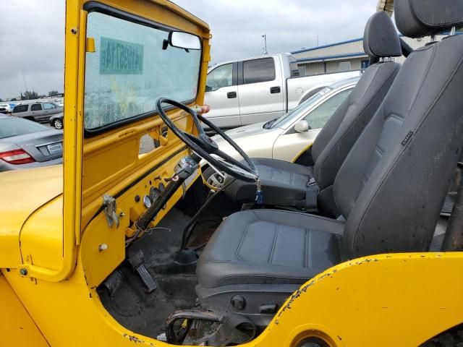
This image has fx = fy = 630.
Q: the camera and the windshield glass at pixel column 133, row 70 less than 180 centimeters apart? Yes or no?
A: No.
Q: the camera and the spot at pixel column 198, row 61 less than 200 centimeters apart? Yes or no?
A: No.
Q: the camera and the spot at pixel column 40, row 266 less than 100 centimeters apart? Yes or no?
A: No.
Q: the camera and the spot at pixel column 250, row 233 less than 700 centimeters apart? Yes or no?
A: Yes.
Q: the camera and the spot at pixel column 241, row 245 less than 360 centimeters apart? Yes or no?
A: Yes.
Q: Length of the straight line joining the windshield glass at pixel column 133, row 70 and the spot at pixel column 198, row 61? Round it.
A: 71 centimeters.
